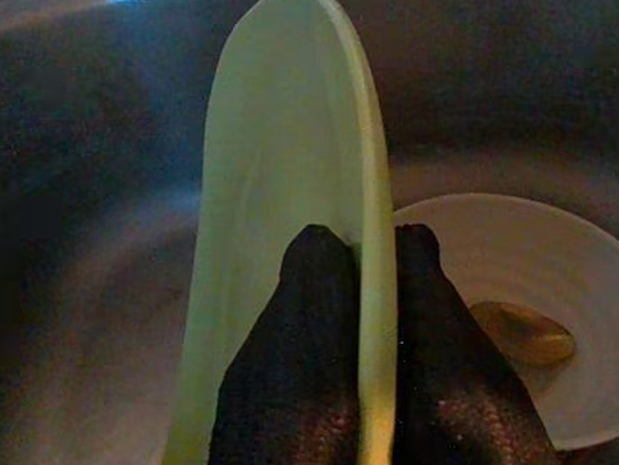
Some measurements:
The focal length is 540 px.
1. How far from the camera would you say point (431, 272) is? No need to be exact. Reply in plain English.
3 in or so.
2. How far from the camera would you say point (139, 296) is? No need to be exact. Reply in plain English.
14 in or so.
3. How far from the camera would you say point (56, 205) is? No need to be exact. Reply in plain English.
14 in or so.
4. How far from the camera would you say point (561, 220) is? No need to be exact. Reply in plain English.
12 in or so.
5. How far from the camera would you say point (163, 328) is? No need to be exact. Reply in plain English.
13 in or so.
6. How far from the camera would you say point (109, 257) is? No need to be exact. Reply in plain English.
15 in or so.
